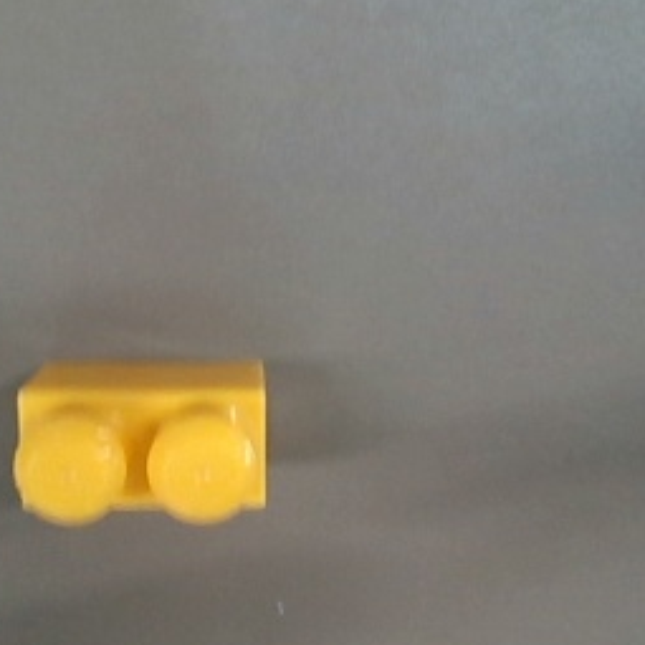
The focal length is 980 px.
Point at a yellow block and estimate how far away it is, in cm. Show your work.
Location: (115, 436)
Endpoints: (18, 443), (264, 443)
Apparent span = 264 − 18 = 246 px
Actual span ≈ 6.0 cm
Depth = focal length × actual span / apparent span = 980 × 6.0 / 246 = 23.9 cm
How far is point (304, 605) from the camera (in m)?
0.301
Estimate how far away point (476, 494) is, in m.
0.299
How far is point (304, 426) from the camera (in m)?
0.290
